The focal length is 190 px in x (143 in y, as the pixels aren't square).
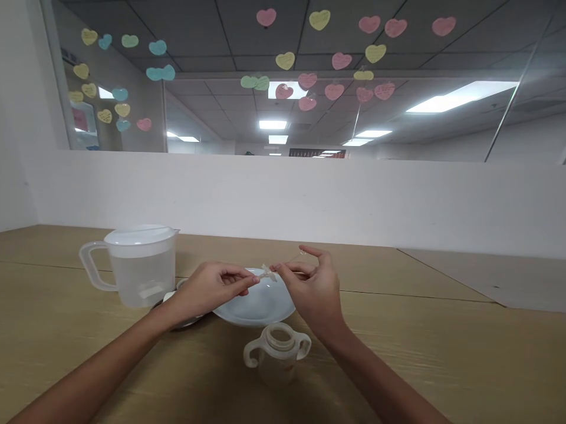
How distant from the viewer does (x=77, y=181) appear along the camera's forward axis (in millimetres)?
892

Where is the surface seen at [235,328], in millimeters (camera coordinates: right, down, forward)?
(-93, 294, 350)

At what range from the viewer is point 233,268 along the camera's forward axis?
245 mm

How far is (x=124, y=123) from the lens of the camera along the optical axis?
0.774 m

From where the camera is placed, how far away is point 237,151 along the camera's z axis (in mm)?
5118

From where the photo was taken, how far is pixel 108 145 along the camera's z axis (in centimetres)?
156.7

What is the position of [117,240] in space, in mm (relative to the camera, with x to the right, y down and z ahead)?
(-333, 76, 324)

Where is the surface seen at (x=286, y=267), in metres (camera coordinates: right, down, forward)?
(0.002, 0.099, 0.258)

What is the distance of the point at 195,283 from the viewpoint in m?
0.210

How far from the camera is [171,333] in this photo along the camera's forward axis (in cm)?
32.3

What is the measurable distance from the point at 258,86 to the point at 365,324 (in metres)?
1.072

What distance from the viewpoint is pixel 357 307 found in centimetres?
51.3

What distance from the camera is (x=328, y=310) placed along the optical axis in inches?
8.41
